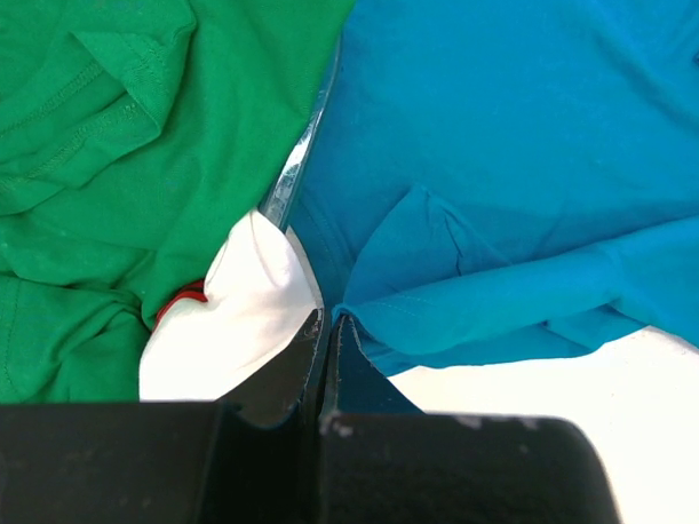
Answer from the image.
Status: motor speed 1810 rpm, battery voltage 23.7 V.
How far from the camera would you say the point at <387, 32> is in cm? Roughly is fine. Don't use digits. Twenty-eight centimetres.
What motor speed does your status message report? The status message reports a motor speed of 1810 rpm.
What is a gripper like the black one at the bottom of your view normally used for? It is normally used for grasping and holding objects so they can be moved.
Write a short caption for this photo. A gripper reaches down to a blue garment lying near green and white fabric.
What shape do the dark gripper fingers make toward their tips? They taper to a narrow point where they come together.
